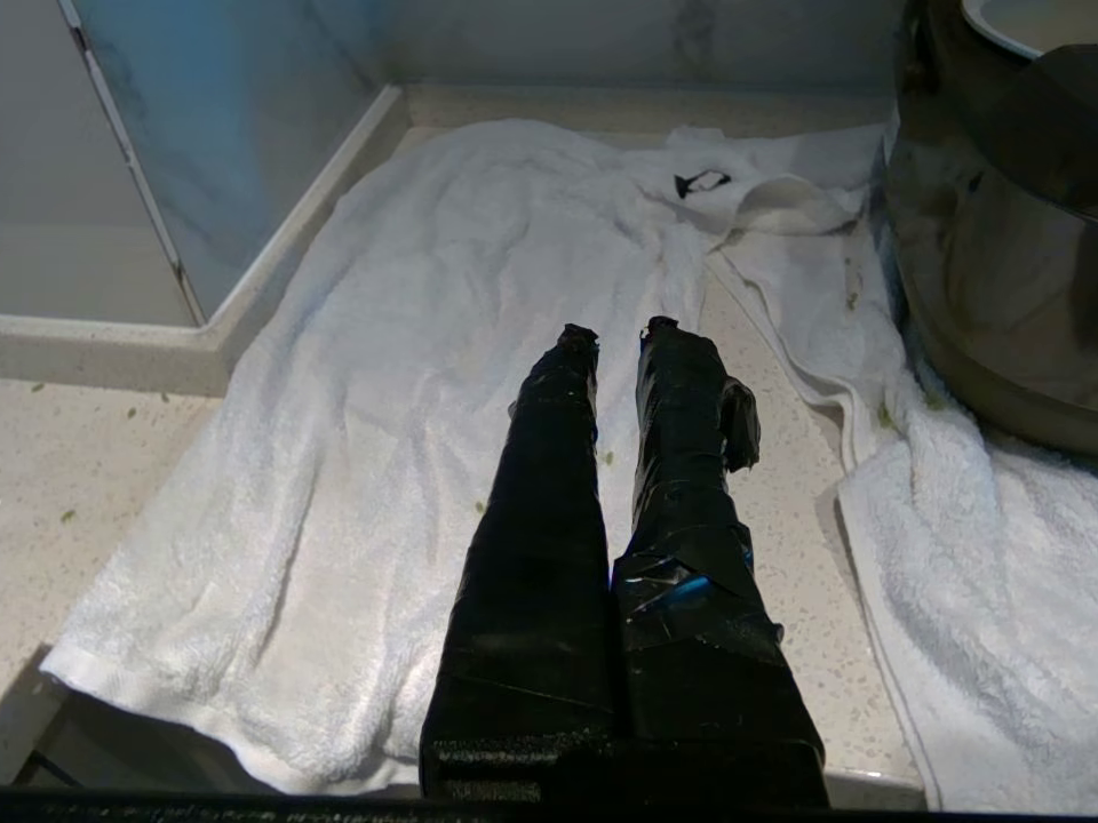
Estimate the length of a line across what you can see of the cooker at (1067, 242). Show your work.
Actual span: about 18.4 cm
Opposite edges: (1067, 46), (1067, 449)
Span in pixels = 449 - 46 = 403 px
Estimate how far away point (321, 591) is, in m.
0.38
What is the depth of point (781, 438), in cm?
43.4
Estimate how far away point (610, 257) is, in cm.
57.7
